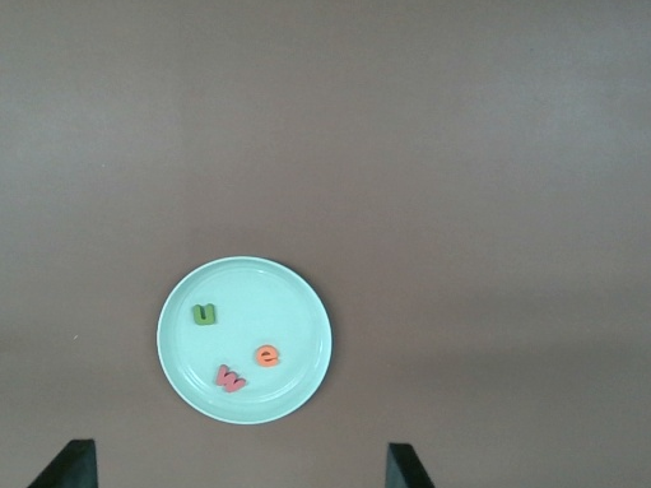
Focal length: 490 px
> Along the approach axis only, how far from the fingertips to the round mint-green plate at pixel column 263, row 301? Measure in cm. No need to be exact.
41 cm
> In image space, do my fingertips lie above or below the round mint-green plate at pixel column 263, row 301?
below
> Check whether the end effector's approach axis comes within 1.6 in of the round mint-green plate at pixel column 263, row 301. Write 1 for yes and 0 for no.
1
